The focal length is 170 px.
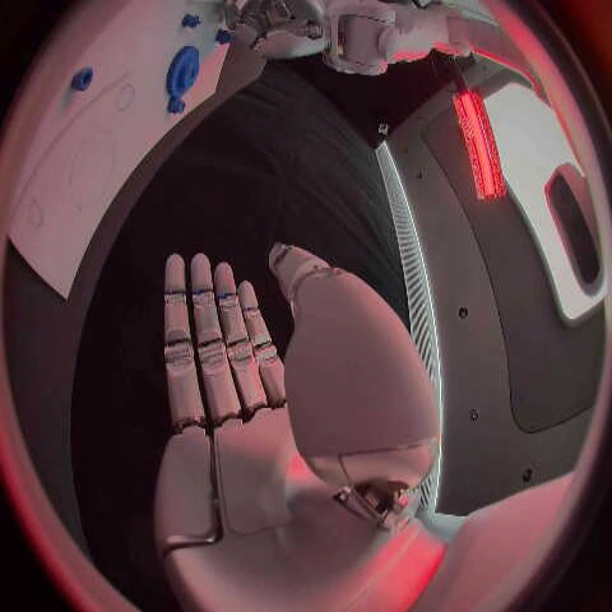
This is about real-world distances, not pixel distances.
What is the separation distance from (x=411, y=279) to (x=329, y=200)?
0.858m

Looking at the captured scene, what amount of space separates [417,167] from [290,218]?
6.014 feet

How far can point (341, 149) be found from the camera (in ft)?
4.025

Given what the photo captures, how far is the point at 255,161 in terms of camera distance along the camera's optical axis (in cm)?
66.8

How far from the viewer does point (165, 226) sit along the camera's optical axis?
16.36 inches

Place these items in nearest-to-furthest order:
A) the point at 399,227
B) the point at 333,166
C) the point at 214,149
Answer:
the point at 214,149 → the point at 333,166 → the point at 399,227

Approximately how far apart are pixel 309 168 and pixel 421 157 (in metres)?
1.631

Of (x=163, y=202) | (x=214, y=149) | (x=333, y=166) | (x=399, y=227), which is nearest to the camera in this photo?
(x=163, y=202)

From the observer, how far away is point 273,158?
734 millimetres

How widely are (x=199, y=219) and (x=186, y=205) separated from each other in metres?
0.065

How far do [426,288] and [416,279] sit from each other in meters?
0.103

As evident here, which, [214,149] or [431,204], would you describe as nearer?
[214,149]

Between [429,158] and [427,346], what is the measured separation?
1652 millimetres

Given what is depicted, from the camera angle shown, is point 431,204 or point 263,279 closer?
point 263,279

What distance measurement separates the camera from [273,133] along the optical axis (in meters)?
0.785

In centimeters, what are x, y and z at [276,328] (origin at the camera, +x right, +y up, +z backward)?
(-8.3, -6.0, -56.3)

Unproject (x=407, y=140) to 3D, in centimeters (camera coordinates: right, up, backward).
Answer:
(140.9, 175.3, -163.4)

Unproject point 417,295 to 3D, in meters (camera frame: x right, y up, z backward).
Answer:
(0.913, 0.065, -1.175)

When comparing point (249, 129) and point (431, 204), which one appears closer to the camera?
point (249, 129)

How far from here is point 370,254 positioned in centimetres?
102.7

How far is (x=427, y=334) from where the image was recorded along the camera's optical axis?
1.055 meters

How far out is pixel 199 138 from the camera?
1.735ft

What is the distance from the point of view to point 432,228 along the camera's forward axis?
1.229 meters
